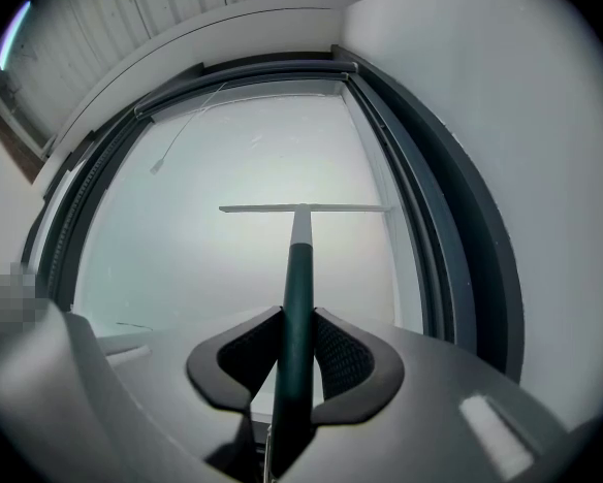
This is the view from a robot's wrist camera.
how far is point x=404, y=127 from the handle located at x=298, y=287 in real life approximately 284 mm
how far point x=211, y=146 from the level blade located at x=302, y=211 approximately 327 mm
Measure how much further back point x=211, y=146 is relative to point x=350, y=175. approximately 48 mm
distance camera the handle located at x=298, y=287 approximately 108 mm
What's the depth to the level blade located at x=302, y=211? approximately 146 mm
